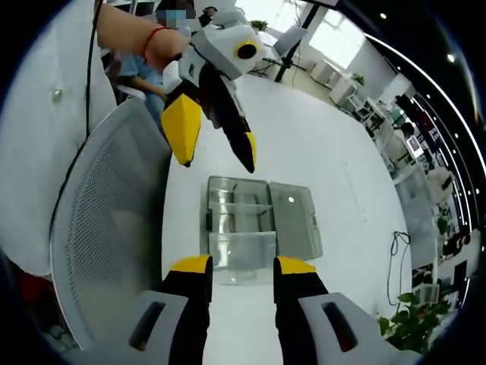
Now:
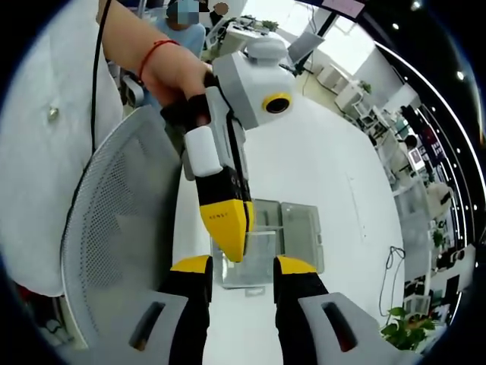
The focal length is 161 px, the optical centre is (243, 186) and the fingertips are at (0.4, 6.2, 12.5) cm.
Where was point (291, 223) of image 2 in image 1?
[282, 203]
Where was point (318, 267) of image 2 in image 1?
[316, 249]
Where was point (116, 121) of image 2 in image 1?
[110, 110]
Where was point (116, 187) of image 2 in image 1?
[107, 170]
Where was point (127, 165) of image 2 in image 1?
[118, 150]
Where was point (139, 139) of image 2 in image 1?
[129, 125]
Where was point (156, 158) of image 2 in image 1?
[146, 145]
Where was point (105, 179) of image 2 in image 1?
[97, 161]
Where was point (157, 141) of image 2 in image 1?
[146, 128]
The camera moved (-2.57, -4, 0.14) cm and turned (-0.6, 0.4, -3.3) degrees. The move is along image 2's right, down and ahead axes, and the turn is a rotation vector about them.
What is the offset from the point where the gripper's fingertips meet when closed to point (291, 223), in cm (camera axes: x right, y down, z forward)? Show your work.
Same point in image 1: (282, 203)
Lens distortion: small
Corrected for the turn = (282, 203) rotated by (0.6, -0.4, 3.3) degrees = (280, 203)
Parallax in y = 203 - 223 = -20 px
Pixels from centre = 203 - 186 = 17 px
Depth = (focal length * move down - pixels from centre * move ahead) / parallax = (161 * (-4) - 17 * 0.14) / (-20) = (-644 - 2.38) / (-20) = -646.38 / (-20) = 32.3 cm
Right of the camera ~ 10.2 cm
Down from the camera ~ 7.8 cm
Offset = (right, down, depth) - fingertips = (10.2, 7.8, 32.3) - (0.4, 6.2, 12.5) = (9.8, 1.6, 19.8) cm
Would closing now pinch that exact spot? no
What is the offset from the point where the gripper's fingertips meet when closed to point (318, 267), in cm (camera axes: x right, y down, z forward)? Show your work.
Same point in image 1: (316, 249)
Lens distortion: too large to triangulate
Depth by eye ~ 29.9 cm
Right of the camera ~ 16.7 cm
Down from the camera ~ 18.1 cm
Offset = (right, down, depth) - fingertips = (16.7, 18.1, 29.9) - (0.4, 6.2, 12.5) = (16.3, 11.9, 17.4) cm
Would closing now pinch that exact spot? no
